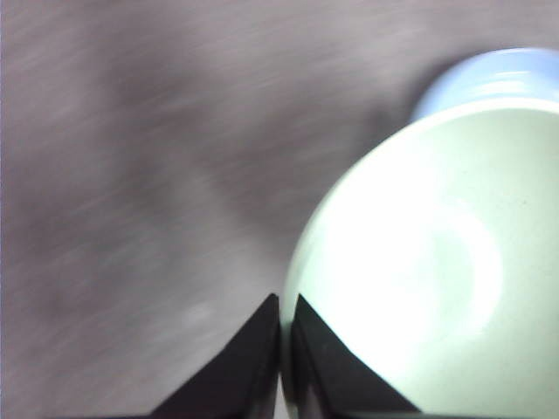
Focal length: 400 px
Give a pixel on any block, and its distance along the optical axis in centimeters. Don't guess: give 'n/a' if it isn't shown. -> n/a
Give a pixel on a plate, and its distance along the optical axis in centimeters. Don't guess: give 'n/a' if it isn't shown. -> (498, 78), 30.1 cm
